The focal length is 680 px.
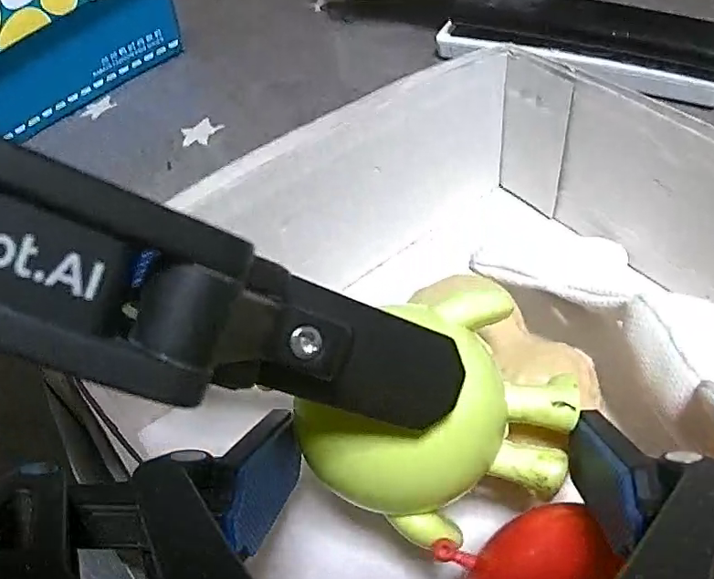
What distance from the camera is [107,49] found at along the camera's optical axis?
377mm

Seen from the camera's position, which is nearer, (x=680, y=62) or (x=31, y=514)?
(x=31, y=514)

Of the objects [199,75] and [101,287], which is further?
[199,75]

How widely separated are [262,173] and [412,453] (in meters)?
0.107

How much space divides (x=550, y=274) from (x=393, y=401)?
0.319ft

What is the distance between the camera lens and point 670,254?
221 mm

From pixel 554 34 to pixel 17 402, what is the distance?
30.7 cm

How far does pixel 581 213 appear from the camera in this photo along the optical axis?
248 mm

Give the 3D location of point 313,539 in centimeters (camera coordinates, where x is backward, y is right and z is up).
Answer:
(-19.0, -1.4, -7.3)

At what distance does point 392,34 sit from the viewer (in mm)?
393

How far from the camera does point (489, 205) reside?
0.902 ft

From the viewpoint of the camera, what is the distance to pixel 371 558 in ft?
0.602

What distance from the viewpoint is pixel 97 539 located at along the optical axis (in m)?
0.087

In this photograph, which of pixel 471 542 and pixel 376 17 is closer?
pixel 471 542

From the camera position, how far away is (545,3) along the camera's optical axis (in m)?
0.334

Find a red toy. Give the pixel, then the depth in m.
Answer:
[544, 557], 0.118 m

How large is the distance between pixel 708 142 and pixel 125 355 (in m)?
0.186

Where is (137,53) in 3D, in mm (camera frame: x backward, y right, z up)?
(-393, -141, 146)
